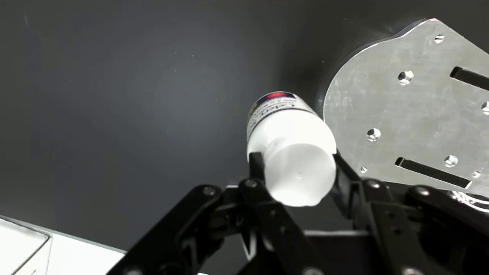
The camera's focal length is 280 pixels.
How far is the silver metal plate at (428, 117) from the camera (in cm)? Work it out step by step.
True size ≈ 18.2 cm
Edges: (406, 30), (406, 183)
Apparent size = 183 − 30 = 153 px
Distance from the camera = focal length × true size / apparent size = 280 × 18.2 / 153 = 33.3 cm
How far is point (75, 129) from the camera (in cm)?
37.3
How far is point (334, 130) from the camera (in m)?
0.332
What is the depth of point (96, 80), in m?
0.345
